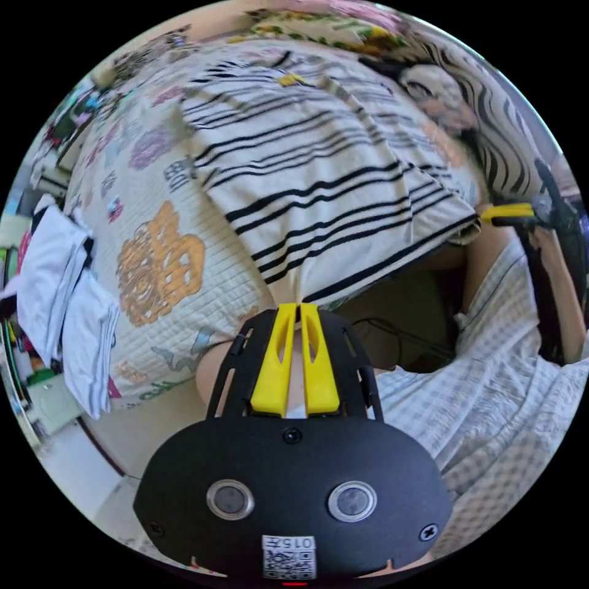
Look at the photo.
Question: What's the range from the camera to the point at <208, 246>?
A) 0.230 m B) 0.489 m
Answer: A

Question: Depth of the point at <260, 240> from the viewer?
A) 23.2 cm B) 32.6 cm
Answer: A

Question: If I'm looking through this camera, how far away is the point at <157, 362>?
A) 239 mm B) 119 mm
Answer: A

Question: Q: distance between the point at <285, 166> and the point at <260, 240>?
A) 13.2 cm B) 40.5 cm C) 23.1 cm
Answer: A

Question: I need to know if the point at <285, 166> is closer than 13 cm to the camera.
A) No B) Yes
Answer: A

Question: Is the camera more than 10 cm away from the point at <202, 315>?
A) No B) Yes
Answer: B

